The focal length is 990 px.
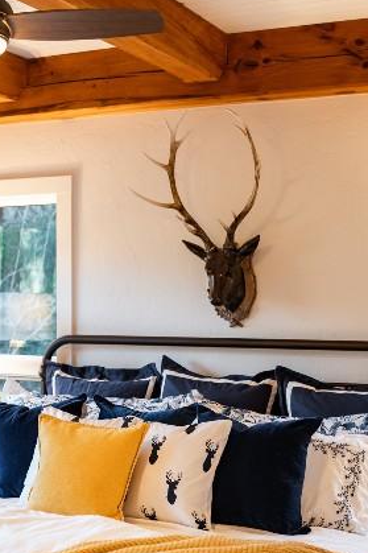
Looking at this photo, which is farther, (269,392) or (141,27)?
(269,392)

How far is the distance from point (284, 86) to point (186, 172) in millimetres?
663

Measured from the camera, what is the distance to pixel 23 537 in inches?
113

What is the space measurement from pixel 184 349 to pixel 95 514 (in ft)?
4.64

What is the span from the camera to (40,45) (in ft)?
14.4

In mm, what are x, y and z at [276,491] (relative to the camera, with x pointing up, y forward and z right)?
(-730, 3369, 313)

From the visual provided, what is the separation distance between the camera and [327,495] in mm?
3478

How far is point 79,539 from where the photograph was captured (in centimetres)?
285

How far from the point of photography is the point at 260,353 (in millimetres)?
4476

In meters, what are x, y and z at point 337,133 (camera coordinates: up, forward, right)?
(0.62, 4.38, 0.66)

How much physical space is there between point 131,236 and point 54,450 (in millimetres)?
1537

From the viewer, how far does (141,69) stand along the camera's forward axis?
14.7 feet

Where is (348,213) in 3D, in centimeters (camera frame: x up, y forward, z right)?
(27, 434, 71)

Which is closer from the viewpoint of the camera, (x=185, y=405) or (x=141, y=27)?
(x=141, y=27)

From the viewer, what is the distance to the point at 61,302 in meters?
4.94

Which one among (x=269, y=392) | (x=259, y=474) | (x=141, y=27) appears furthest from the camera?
(x=269, y=392)

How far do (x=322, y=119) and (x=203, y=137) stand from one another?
1.84 feet

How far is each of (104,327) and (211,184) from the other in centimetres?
88

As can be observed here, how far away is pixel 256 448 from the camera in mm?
3446

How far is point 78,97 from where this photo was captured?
4610 millimetres

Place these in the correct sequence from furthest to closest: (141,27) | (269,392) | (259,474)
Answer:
(269,392), (259,474), (141,27)

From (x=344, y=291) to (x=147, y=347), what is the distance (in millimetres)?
996
